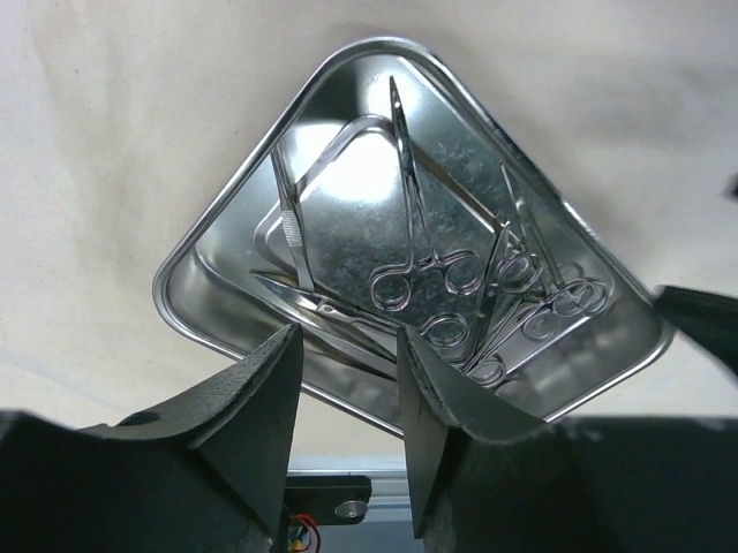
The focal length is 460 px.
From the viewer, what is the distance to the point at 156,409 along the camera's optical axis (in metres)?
0.079

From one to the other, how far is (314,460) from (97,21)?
0.311 meters

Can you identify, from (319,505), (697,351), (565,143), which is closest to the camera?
(565,143)

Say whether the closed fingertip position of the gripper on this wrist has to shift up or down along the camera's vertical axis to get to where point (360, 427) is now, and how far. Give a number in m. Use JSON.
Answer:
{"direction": "down", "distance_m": 0.092}

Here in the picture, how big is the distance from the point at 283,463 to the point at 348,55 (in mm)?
153

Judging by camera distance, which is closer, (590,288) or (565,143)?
(565,143)

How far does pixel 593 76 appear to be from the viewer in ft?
0.643

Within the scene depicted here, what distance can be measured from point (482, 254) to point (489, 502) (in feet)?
0.684

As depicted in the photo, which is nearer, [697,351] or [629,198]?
[629,198]

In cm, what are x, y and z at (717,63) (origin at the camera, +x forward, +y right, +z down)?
(19.7, 15.5, -9.6)

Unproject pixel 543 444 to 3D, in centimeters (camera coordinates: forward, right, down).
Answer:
(3.6, 1.4, 1.3)

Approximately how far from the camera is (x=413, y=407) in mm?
99

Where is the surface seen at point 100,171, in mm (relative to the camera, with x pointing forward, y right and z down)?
(200, -118, -49)

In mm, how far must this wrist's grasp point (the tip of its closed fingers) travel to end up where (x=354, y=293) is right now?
108

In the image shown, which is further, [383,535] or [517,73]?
[383,535]

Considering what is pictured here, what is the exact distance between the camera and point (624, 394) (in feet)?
1.127

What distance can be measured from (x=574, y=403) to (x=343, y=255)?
0.166 meters

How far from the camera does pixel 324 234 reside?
232mm

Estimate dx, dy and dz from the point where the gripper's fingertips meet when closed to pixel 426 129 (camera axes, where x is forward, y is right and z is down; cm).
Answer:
(5.4, 3.2, -8.6)

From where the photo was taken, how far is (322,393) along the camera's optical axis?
0.289m

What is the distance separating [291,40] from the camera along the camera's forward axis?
17.6 centimetres

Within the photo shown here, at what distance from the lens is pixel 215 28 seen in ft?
0.560

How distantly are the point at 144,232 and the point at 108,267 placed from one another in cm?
3.1

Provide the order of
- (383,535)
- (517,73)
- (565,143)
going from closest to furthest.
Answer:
(517,73) < (565,143) < (383,535)

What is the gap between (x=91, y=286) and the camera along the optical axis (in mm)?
236

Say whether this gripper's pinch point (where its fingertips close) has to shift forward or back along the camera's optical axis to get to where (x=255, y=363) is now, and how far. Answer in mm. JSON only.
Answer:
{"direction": "back", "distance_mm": 45}

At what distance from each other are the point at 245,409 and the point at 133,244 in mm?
175
